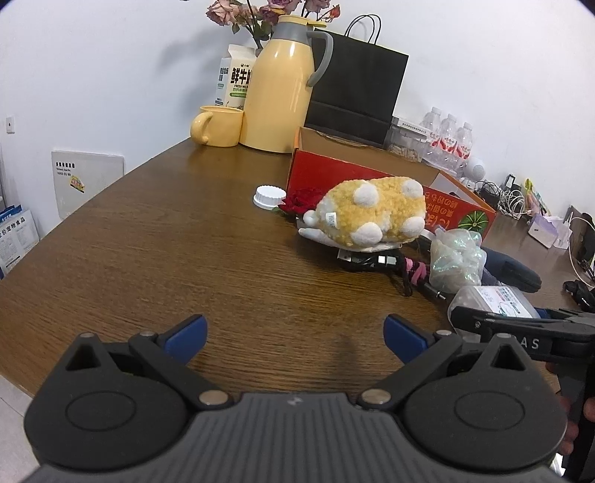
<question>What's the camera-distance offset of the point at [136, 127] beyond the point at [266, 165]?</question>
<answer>Approximately 284 mm</answer>
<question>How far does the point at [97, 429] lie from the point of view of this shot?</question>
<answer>Approximately 38 mm</answer>
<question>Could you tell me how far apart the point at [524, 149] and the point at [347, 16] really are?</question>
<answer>Approximately 791 mm</answer>
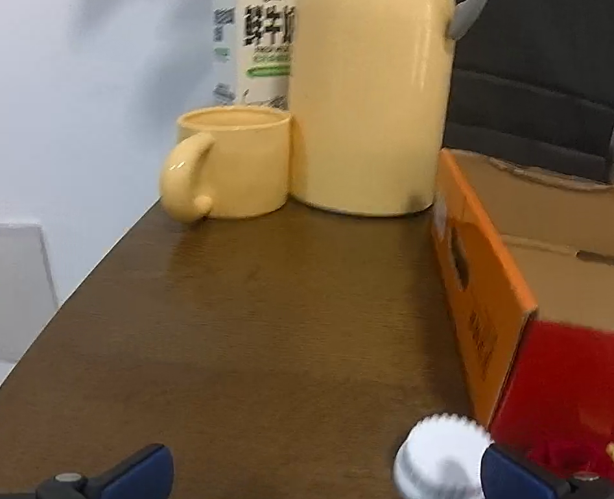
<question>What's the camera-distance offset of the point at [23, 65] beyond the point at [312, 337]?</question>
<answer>Approximately 378 mm</answer>
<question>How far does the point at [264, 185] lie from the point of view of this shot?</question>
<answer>Approximately 389 mm</answer>
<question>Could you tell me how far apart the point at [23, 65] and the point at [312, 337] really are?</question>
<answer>Approximately 684 mm</answer>
